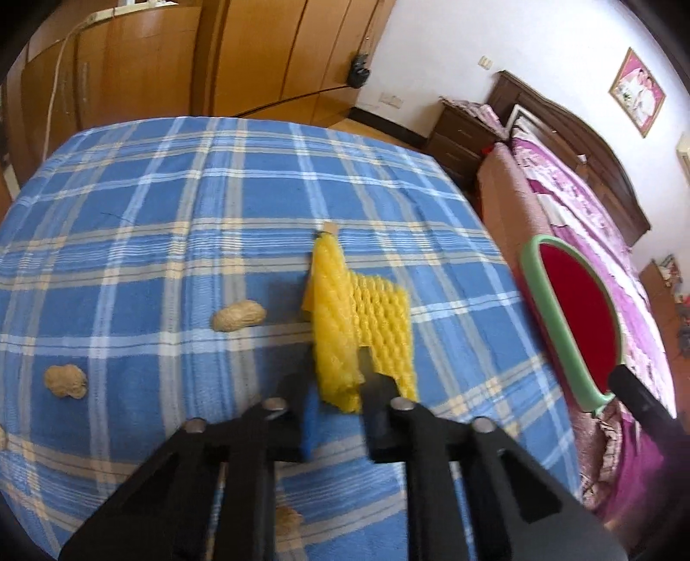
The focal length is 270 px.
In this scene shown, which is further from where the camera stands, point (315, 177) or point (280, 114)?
point (280, 114)

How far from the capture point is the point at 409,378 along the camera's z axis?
0.409 ft

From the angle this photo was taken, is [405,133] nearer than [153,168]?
No

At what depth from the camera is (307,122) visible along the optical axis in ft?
4.166

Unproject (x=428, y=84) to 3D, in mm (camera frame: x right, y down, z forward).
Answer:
(654, -1510, 1496)

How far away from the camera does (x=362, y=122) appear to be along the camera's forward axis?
189.0 cm

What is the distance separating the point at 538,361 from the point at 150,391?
0.920 feet

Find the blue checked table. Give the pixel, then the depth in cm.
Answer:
[172,225], 15.4 cm

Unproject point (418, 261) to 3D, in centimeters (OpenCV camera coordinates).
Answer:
(6.1, -1.9, 20.4)

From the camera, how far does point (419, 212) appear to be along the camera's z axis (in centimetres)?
24.6

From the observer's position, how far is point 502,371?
16.4 cm

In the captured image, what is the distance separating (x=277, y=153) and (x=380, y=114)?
2050mm

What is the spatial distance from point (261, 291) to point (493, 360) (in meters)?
0.167

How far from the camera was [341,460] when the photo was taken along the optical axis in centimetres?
10.6

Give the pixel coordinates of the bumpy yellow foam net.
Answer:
(362, 319)

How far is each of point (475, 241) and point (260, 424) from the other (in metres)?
0.265

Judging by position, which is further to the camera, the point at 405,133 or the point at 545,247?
the point at 405,133

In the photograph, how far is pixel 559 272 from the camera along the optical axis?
12.38 inches

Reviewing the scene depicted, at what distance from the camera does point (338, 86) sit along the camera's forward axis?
131.0 centimetres
